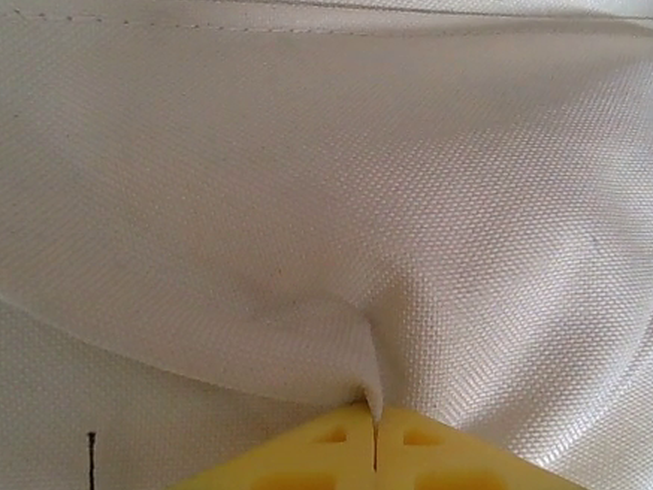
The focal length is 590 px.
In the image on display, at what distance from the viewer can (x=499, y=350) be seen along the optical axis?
0.098 metres

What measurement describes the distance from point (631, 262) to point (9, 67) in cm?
11.9

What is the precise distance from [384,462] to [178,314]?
0.128 ft

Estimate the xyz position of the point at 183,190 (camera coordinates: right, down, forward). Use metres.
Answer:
(-0.024, -0.009, 0.099)

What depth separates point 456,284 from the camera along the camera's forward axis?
0.099 m

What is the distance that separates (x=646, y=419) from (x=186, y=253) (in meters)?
0.098

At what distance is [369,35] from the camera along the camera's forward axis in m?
0.117

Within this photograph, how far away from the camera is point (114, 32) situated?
10.3 centimetres

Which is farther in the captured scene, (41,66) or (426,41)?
(426,41)

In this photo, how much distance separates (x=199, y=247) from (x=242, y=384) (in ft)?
0.076

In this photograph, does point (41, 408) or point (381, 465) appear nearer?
point (381, 465)

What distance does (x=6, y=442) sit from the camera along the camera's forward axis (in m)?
0.093

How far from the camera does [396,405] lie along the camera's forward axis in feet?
0.316

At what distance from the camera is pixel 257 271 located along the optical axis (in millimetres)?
98

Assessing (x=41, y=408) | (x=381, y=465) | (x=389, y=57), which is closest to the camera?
(x=381, y=465)

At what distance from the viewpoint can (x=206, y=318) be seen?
3.68 inches

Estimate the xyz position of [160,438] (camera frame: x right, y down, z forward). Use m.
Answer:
(-0.026, 0.030, 0.095)

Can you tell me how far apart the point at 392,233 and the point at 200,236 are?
3.2cm

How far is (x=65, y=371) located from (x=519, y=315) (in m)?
0.074

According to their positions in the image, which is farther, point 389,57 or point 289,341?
point 389,57

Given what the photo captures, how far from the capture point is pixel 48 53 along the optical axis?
0.100 m

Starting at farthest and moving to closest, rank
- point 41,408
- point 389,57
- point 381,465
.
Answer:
point 389,57
point 41,408
point 381,465

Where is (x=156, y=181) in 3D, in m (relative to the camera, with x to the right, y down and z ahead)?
(-0.028, -0.010, 0.099)
